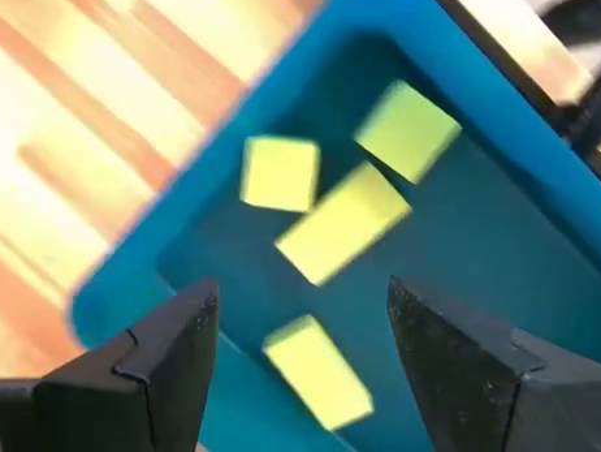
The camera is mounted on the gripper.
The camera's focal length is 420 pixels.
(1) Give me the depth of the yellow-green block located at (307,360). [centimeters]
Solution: 22.7 cm
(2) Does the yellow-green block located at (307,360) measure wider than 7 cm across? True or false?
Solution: false
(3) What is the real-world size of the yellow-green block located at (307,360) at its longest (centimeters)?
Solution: 6.7 cm
